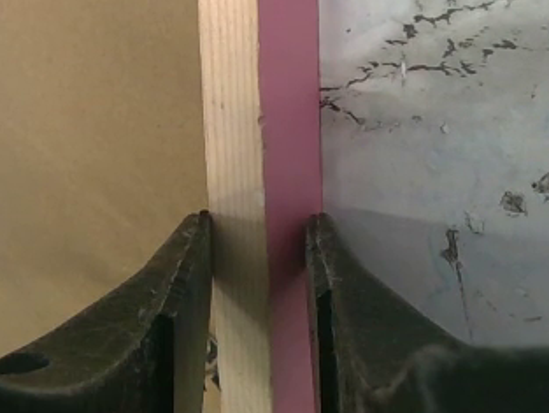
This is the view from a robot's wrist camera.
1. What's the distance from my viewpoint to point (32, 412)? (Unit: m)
approximately 0.049 m
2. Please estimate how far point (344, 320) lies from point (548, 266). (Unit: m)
approximately 0.054 m
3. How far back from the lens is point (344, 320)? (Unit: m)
approximately 0.089 m
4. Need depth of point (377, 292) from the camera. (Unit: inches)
approximately 3.9 in
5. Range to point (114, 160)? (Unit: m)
approximately 0.178 m
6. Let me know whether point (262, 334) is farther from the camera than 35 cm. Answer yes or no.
no
